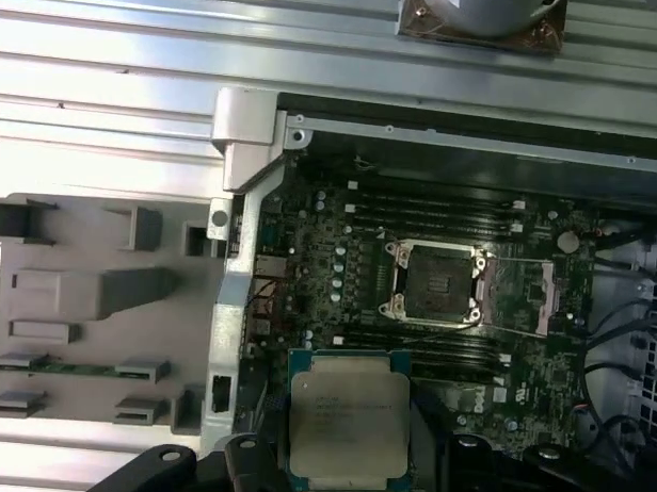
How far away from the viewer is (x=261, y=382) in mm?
342

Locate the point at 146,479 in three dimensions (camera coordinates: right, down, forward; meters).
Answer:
(-0.040, 0.051, 0.091)

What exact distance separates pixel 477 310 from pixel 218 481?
0.324m

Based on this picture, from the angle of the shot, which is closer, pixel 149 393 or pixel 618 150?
pixel 618 150

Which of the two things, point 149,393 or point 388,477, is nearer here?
point 388,477

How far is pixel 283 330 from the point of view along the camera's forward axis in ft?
1.238

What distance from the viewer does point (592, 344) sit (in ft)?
1.187

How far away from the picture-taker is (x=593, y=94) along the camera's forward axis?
416mm

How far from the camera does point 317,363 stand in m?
0.152

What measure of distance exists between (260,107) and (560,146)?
0.169m

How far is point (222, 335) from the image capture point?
0.748ft

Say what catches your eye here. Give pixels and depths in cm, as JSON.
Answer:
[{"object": "cpu", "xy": [348, 419], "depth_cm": 15.0}, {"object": "black socket", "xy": [438, 284], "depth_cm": 38.2}]

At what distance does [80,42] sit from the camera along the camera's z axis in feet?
1.303

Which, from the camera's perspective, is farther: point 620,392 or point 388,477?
point 620,392

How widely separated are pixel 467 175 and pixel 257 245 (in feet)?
0.627

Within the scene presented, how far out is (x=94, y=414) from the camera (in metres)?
0.384

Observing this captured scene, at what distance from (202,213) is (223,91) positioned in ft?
0.584

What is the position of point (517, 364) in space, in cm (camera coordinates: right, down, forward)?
(17.4, 10.9, 38.6)
